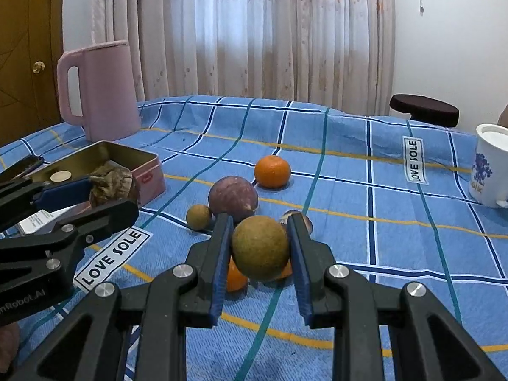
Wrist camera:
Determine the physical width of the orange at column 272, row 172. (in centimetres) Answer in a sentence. For the orange at column 272, row 172, the width is 4.7 cm.
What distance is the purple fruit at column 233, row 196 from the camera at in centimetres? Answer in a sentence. The distance between the camera and the purple fruit at column 233, row 196 comes out to 24.7 cm.
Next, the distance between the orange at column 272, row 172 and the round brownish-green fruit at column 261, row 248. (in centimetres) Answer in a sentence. A string stretched from the orange at column 272, row 172 to the round brownish-green fruit at column 261, row 248 would measure 22.8 cm.
